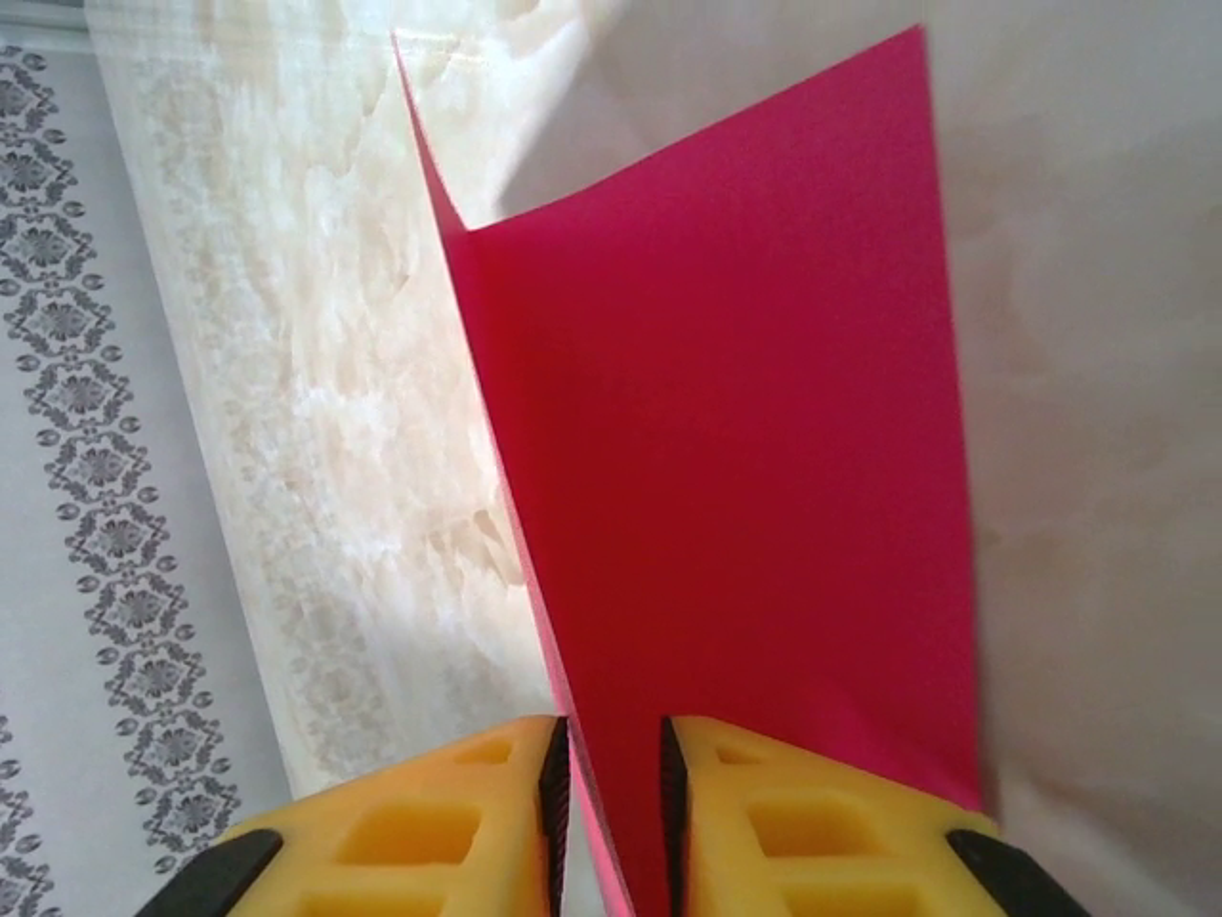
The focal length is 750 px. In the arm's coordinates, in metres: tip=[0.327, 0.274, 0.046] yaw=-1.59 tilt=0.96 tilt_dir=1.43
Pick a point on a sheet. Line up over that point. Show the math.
Sheet: at (764, 478)
Going straight down, the gripper lands at: (779, 667)
Offset right in the image: about -0.006 m
Offset up in the image: about 0.028 m
Image right, in the arm's axes = (cos(yaw), sin(yaw)) = (cos(-1.59), sin(-1.59)) = (-0.019, -1.000)
Image up, in the arm's axes = (-sin(yaw), cos(yaw)) = (1.000, -0.019)
Move = offset right * image right + offset up * image up = -0.006 * (-0.019, -1.000) + 0.028 * (1.000, -0.019) = (0.028, 0.005) m
New position = tip + move = (0.327, 0.274) + (0.028, 0.005) = (0.355, 0.279) m
Length of the move = sqrt(0.028^2 + 0.005^2) = 0.028 m
Lined up before moving (within 0.02 m)? 0.028 >= 0.02, so no
